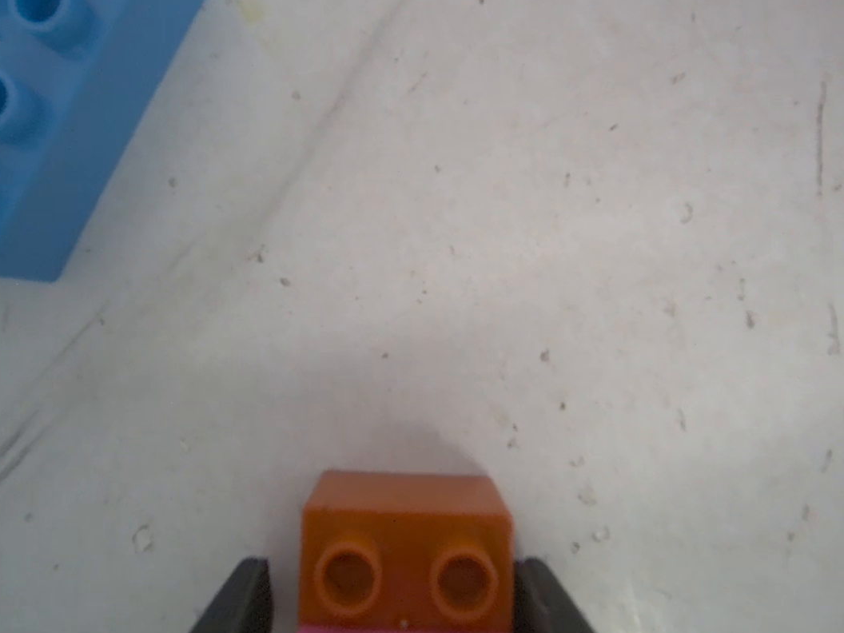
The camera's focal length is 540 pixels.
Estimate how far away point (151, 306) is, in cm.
10.1
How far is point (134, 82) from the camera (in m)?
0.096
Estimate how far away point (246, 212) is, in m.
0.102
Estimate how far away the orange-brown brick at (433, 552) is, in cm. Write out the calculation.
Physical size ~ 3.0 cm
Endpoints: (301, 547), (512, 555)
Apparent size = sqrt((512 - 301)**2 + (555 - 547)**2) = 211 px
Distance = focal length * physical size / apparent size = 540 * 3.0 / 211 = 7.7 cm
